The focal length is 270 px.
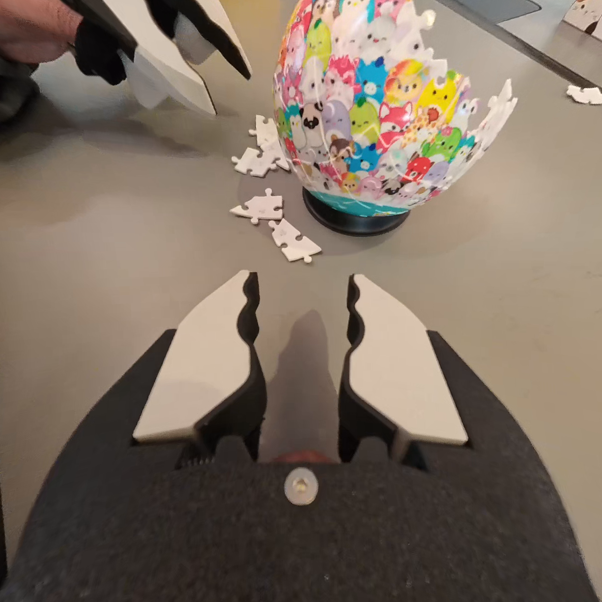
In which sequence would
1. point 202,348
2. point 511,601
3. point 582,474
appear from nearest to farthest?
point 511,601 < point 202,348 < point 582,474

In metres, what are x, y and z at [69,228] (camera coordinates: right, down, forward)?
(-0.176, -0.055, 0.209)

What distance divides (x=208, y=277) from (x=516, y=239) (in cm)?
23.6

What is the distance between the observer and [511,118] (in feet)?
0.883

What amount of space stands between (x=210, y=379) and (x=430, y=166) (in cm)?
13.7

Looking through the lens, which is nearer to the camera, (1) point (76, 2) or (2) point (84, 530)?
(2) point (84, 530)

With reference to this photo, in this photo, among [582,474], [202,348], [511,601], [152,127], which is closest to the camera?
[511,601]

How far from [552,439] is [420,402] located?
0.490ft

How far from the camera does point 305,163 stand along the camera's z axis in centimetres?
15.1

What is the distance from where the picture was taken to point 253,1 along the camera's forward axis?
0.363m

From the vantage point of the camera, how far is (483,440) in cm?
6.0

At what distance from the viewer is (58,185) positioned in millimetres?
226

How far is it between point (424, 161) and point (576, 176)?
0.713ft

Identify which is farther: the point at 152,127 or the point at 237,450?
the point at 152,127

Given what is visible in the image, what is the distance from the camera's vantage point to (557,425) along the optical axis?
0.155 meters

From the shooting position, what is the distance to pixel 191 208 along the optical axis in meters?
0.218

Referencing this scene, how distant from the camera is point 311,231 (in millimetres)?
211

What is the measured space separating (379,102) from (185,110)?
0.775 ft

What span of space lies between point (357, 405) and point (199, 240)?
180 millimetres

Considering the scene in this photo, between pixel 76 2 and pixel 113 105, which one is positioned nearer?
pixel 76 2

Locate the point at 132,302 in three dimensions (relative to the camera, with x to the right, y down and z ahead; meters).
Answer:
(-0.113, 0.001, 0.185)

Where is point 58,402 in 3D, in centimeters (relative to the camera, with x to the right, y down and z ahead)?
(-14.0, 5.8, 16.0)

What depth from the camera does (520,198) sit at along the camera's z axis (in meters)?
0.226
